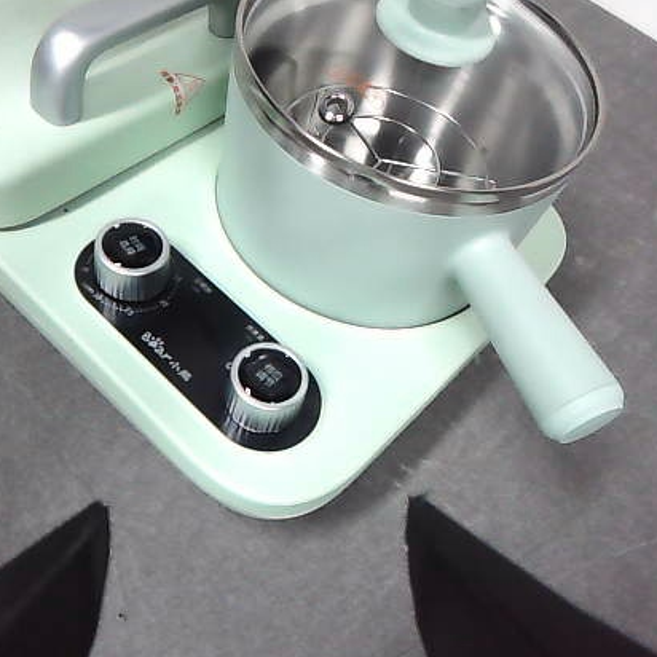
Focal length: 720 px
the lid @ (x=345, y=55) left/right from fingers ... 4.4 cm right
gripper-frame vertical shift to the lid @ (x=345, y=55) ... 8.0 cm up
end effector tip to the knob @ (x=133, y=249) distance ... 21.5 cm
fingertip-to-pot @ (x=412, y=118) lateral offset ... 8.0 cm right
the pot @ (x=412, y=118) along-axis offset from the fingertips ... 28.7 cm
